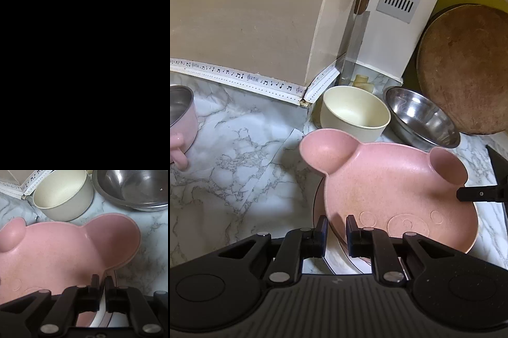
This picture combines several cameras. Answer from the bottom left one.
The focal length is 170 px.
Would you mind estimating how wide the cream bowl at pixel column 64, row 193 is?
A. 39.8 cm
B. 19.7 cm
C. 4.8 cm
D. 9.7 cm
D
checking depth order, the steel bowl at pixel column 149, row 173 or the pink bear-shaped plate at pixel column 49, row 257 nearer the camera?
A. the pink bear-shaped plate
B. the steel bowl
A
At what distance from the camera does the cream bowl at pixel column 64, row 193 appear?
A. 19.7 cm
B. 35.1 cm
B
